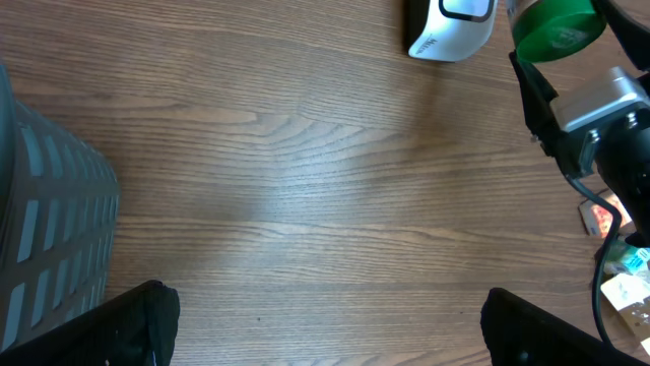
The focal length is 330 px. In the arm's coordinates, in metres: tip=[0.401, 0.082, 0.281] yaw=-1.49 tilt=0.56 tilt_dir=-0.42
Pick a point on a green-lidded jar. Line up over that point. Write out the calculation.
Green-lidded jar: at (556, 25)
Spot straight below the gripper: (251, 219)
Error right in the picture: about 0.232 m
Error up in the picture: about 0.171 m
Picture right, in the arm's axes = (cos(yaw), sin(yaw)) = (cos(-1.49), sin(-1.49)) = (0.081, -0.997)
Picture up, in the arm's axes = (-sin(yaw), cos(yaw)) = (0.997, 0.081)
Move = error right * picture right + error up * picture up = 0.232 * (0.081, -0.997) + 0.171 * (0.997, 0.081) = (0.189, -0.217) m
New position = tip + move = (0.401, 0.082) + (0.189, -0.217) = (0.590, -0.135) m
Distance to move = sqrt(0.189^2 + (-0.217)^2) = 0.288 m
Lined up before the move (within 0.02 m)? 0.288 >= 0.02, so no
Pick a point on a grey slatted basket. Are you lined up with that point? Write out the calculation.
Grey slatted basket: at (59, 187)
Spot straight below the gripper: (251, 219)
Error right in the picture: about -0.113 m
Error up in the picture: about 0.032 m
Picture right, in the arm's axes = (cos(yaw), sin(yaw)) = (cos(-1.49), sin(-1.49)) = (0.081, -0.997)
Picture up, in the arm's axes = (-sin(yaw), cos(yaw)) = (0.997, 0.081)
Move = error right * picture right + error up * picture up = -0.113 * (0.081, -0.997) + 0.032 * (0.997, 0.081) = (0.023, 0.115) m
New position = tip + move = (0.401, 0.082) + (0.023, 0.115) = (0.424, 0.197) m
Distance to move = sqrt(0.023^2 + 0.115^2) = 0.117 m
Lined up (within 0.02 m)? 0.117 >= 0.02, so no
